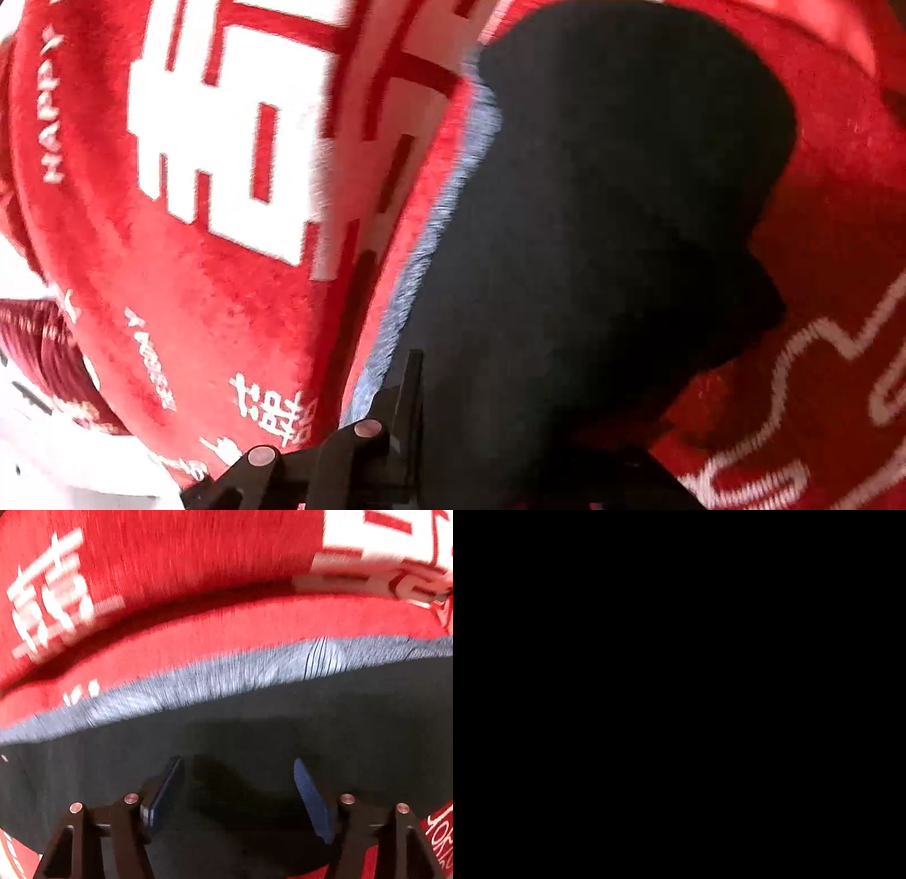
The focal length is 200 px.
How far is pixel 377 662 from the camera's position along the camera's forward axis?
151 millimetres

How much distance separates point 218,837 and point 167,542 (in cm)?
23.2

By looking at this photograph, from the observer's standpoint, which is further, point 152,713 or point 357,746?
point 152,713

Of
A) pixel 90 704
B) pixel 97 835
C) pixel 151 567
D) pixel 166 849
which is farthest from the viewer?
pixel 90 704

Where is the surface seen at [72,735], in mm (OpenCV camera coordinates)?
(-165, 41, 167)

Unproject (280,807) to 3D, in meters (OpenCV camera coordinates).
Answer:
(0.036, 0.077, 0.121)

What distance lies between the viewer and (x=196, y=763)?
5.47 inches

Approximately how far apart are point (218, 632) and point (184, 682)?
6.5 cm

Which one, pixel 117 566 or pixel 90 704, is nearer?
pixel 117 566

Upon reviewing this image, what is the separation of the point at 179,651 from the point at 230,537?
117 mm

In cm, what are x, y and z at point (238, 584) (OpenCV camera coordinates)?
(1.1, -11.5, 19.0)

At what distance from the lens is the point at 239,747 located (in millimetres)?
140

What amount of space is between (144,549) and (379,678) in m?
0.237

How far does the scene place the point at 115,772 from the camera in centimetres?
14.3

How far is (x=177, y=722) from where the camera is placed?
0.152m

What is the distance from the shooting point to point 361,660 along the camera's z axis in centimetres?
15.3

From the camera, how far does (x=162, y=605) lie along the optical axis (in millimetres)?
197

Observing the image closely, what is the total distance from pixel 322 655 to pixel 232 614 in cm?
9.8

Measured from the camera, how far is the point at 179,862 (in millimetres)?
110

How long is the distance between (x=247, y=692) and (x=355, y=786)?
11.2 centimetres

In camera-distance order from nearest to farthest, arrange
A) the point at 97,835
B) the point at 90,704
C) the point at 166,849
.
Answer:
the point at 97,835, the point at 166,849, the point at 90,704

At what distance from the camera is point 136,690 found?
168 mm

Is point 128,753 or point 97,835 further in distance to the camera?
point 128,753
